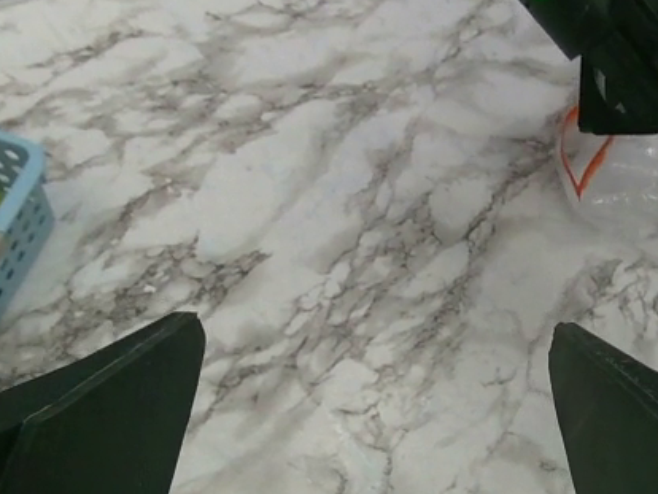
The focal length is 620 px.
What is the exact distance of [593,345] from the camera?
0.117 meters

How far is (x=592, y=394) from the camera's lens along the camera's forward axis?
111 millimetres

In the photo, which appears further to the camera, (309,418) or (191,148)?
(191,148)

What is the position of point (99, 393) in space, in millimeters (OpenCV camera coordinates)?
(-37, 24, 104)

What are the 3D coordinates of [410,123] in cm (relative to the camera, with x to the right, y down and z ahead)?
(7.7, -11.5, 57.7)

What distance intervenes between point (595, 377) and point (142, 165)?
1.518 ft

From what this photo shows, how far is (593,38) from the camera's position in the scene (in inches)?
13.79

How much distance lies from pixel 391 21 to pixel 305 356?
1.215 feet

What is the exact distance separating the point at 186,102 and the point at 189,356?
0.445 metres

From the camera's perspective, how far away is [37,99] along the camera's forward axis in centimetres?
53.6

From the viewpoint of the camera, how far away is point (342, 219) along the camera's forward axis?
51.6cm

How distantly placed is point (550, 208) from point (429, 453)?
0.827ft

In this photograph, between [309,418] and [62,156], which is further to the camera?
[62,156]

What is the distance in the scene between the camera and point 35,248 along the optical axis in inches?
18.26

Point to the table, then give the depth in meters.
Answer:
(504, 165), 0.566 meters

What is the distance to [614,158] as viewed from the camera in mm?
590

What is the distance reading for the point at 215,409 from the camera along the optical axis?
0.431 m

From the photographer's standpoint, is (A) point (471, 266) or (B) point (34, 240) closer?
(B) point (34, 240)
